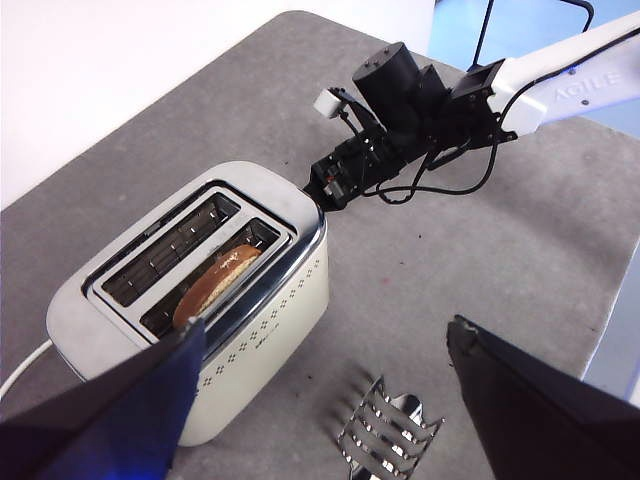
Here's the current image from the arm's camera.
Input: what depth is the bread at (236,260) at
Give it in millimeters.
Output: 412 millimeters or so.
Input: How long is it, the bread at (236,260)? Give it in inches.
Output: Roughly 3.7 inches at its longest.
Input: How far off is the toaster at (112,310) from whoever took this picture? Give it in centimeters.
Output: Roughly 38.6 centimeters from the viewpoint.
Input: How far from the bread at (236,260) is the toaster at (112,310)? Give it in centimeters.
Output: Approximately 11.0 centimeters.
